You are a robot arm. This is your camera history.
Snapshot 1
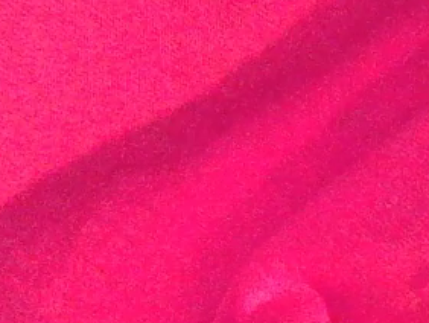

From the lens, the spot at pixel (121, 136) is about 11.0 centimetres away.
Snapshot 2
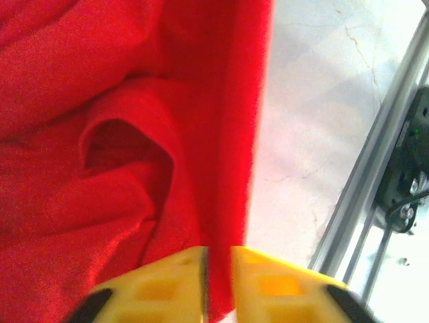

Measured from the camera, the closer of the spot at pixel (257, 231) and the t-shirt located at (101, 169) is the t-shirt located at (101, 169).
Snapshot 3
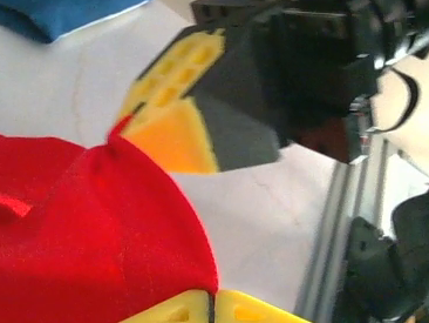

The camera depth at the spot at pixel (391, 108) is 70.2 centimetres.
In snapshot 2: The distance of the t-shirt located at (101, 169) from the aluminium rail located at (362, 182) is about 25.3 centimetres.
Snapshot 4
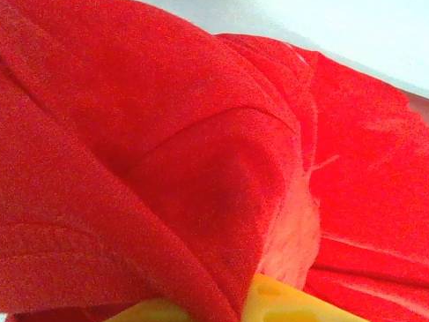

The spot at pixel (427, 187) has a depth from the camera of 24.2 centimetres.
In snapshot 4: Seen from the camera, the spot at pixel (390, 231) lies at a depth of 24.3 centimetres.
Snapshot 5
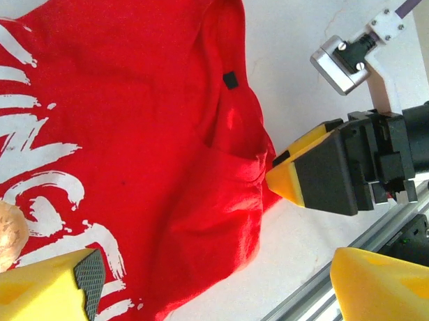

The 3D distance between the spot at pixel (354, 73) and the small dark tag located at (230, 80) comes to 10.6 centimetres.
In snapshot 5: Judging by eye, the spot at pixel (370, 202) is 19.0 centimetres from the camera.
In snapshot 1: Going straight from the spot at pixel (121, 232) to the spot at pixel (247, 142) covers 2.8 centimetres.
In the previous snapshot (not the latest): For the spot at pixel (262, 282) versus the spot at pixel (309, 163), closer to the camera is the spot at pixel (262, 282).
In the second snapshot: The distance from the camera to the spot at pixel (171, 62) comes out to 19.1 centimetres.
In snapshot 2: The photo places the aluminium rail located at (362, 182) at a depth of 27.6 centimetres.
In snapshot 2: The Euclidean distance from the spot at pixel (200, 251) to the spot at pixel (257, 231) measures 13.6 centimetres.
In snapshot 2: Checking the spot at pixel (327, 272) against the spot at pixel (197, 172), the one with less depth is the spot at pixel (197, 172).
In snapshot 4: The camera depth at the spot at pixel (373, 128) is 23.7 centimetres.
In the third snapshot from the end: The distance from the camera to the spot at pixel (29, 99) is 43.4 centimetres.
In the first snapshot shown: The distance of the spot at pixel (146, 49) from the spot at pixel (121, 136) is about 1.6 centimetres.
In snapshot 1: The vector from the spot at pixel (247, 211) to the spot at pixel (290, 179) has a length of 0.9 centimetres.
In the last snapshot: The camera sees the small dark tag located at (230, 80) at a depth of 25.6 centimetres.
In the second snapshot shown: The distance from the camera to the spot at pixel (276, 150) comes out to 23.5 centimetres.
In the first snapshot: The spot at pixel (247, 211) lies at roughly 10.5 centimetres from the camera.
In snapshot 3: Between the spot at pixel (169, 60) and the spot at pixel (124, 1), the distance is 40.0 centimetres.
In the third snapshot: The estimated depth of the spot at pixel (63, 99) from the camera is 45.6 centimetres.
